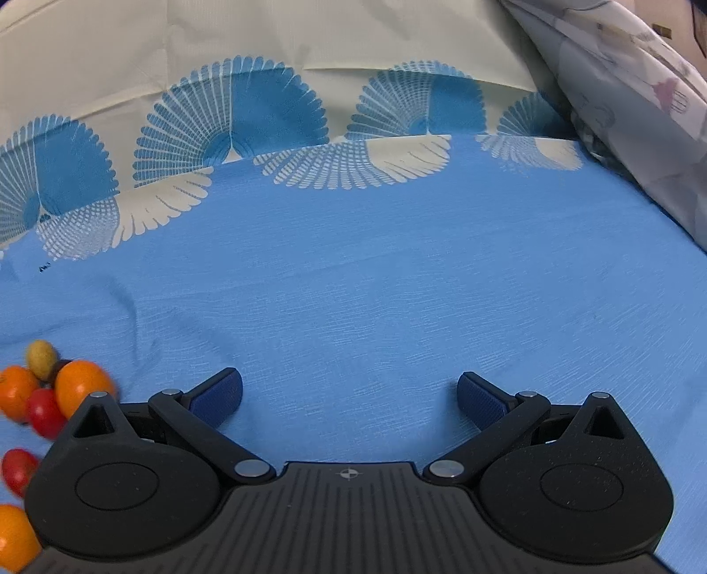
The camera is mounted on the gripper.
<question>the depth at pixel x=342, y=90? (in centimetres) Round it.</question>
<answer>That's 39 cm.</answer>
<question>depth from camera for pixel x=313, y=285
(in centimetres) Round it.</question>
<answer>21 cm or so.</answer>
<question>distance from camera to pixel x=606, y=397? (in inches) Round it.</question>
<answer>The camera is 3 in from pixel x=606, y=397.</answer>
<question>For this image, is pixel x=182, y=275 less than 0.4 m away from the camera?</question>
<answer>yes</answer>
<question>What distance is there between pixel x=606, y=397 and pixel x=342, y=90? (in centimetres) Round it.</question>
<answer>Just about 45 cm.</answer>
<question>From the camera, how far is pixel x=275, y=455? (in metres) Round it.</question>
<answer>The depth is 0.13 m.</answer>
